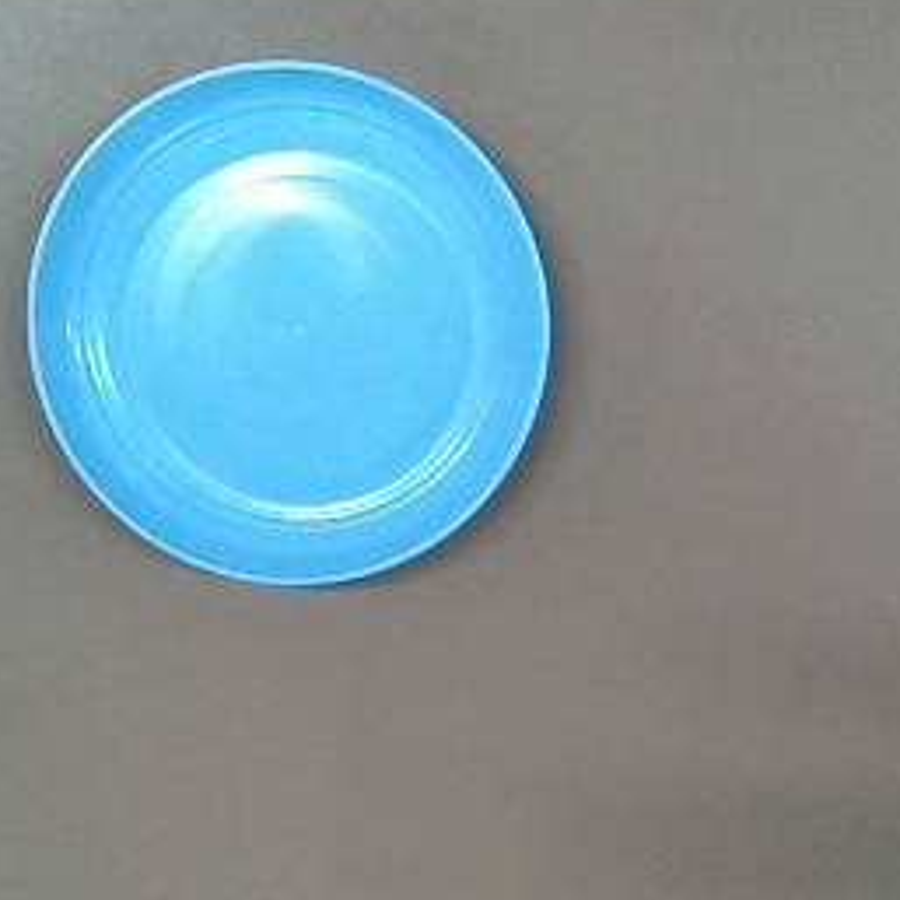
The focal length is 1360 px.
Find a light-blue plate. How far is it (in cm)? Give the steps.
Location: (288, 292)
Edge pixels: (29, 323), (548, 323)
Size in pixels = 548 - 29 = 519 px
Physical size: about 19.9 cm
Depth = focal length * physical size / size in pixels = 1360 * 19.9 / 519 = 52.1 cm
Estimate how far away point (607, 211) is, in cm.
53.4
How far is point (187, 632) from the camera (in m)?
0.555
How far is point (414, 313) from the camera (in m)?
0.533
